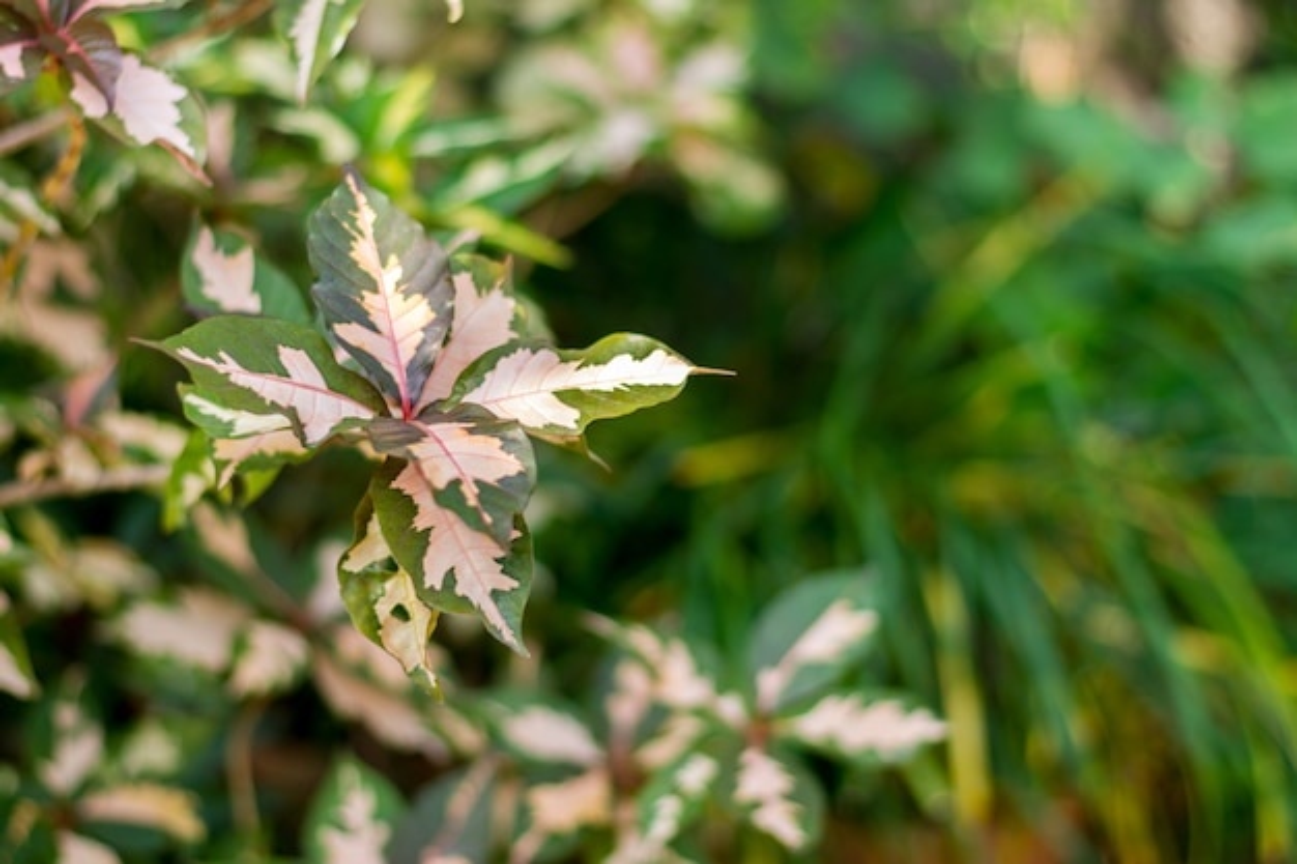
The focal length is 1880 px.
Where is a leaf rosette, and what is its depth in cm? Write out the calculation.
Pixel: (405, 402)
Edges: (197, 228), (529, 535)
Size in the image = √((529 − 197)² + (535 − 228)²) = 452 px
True size ≈ 13.0 cm
Depth = focal length × true size / size in the image = 1880 × 13.0 / 452 = 54.1 cm
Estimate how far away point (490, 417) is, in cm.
53.2
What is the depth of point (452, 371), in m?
0.561
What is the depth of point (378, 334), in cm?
54.5
